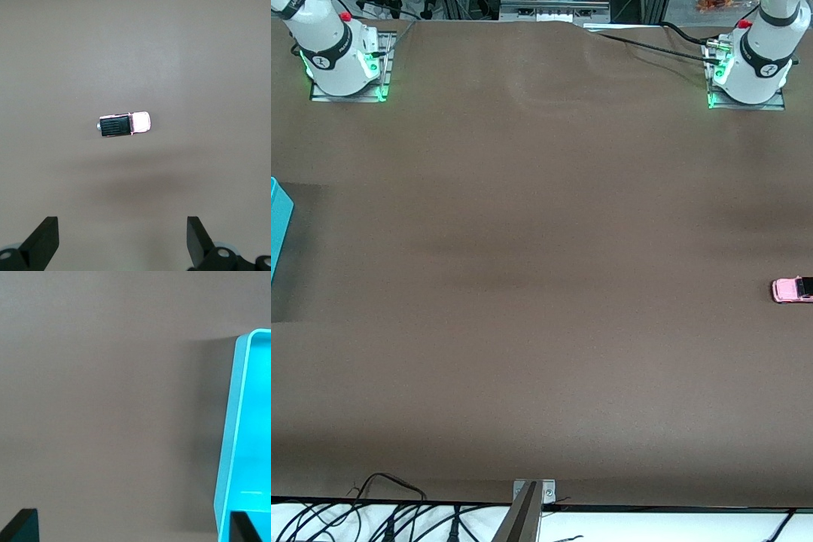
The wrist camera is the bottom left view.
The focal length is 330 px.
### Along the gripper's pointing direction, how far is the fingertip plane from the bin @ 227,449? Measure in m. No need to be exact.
Roughly 0.31 m.

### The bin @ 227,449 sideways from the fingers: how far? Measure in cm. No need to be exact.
12 cm to the right, more or less.

